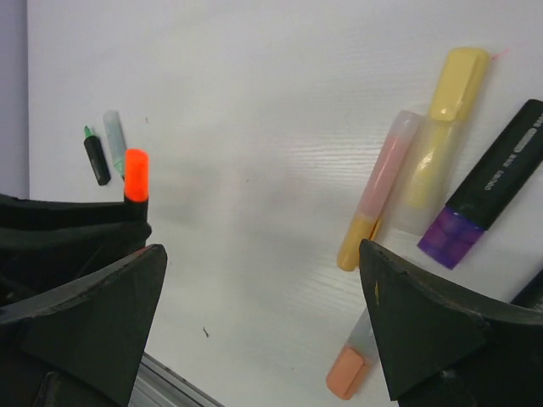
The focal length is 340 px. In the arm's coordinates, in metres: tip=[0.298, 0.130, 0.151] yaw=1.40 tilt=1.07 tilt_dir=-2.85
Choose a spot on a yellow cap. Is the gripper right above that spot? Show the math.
Yellow cap: pixel (467, 64)
Going straight down, the gripper lands at: (364, 236)
Offset right in the image ≈ 0.067 m
Offset up in the image ≈ 0.101 m
Image right, in the arm's axes = (cos(yaw), sin(yaw)) = (cos(1.40), sin(1.40)) = (0.170, 0.985)
Image up, in the arm's axes = (-sin(yaw), cos(yaw)) = (-0.985, 0.170)
Move = offset right × image right + offset up × image up = 0.067 × (0.170, 0.985) + 0.101 × (-0.985, 0.170) = (-0.088, 0.083) m
Goal = tip + move = (0.298, 0.130) + (-0.088, 0.083) = (0.210, 0.213) m
Distance to move = √((-0.088)² + 0.083²) = 0.121 m
Lined up (within 0.02 m)? 0.121 ≥ 0.02, so no
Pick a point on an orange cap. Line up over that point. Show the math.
Orange cap: pixel (137, 160)
Going straight down, the gripper lands at: (364, 236)
Offset right in the image ≈ -0.128 m
Offset up in the image ≈ 0.056 m
Image right, in the arm's axes = (cos(yaw), sin(yaw)) = (cos(1.40), sin(1.40)) = (0.170, 0.985)
Image up, in the arm's axes = (-sin(yaw), cos(yaw)) = (-0.985, 0.170)
Move = offset right × image right + offset up × image up = -0.128 × (0.170, 0.985) + 0.056 × (-0.985, 0.170) = (-0.077, -0.117) m
Goal = tip + move = (0.298, 0.130) + (-0.077, -0.117) = (0.221, 0.013) m
Distance to move = √((-0.077)² + (-0.117)²) = 0.140 m
Lined up to begin with (within 0.02 m)? 0.140 ≥ 0.02, so no
